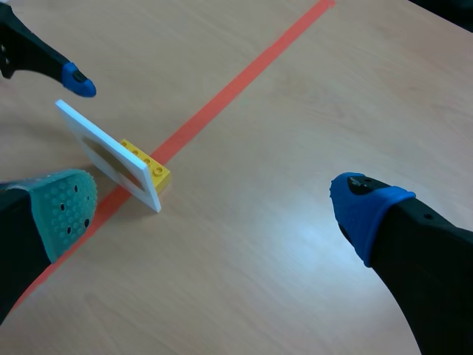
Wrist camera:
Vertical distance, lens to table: 11.6 in
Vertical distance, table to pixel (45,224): 8.1 in
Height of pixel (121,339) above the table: 0.0 in
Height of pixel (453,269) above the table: 9.1 in
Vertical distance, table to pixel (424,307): 8.6 in
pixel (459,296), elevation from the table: 9.1 in
